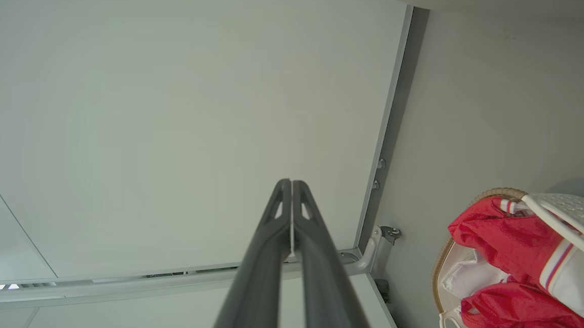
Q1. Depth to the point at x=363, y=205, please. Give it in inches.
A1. 36.5

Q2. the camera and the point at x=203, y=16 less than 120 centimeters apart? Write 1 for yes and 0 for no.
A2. 1

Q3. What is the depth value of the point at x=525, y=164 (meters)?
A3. 0.443

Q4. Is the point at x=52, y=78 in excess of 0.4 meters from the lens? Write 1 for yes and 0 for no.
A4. 1

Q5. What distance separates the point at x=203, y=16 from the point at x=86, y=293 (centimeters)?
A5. 94.8

